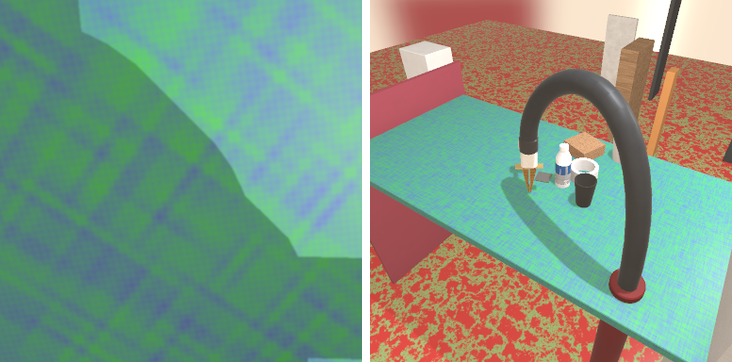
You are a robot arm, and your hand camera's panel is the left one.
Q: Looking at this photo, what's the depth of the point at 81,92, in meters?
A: around 0.122 m
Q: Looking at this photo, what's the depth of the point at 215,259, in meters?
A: around 0.130 m
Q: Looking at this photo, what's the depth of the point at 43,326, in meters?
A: around 0.139 m
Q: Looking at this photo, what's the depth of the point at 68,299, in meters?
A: around 0.136 m
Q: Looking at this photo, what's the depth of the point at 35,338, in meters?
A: around 0.140 m
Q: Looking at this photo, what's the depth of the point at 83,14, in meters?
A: around 0.118 m
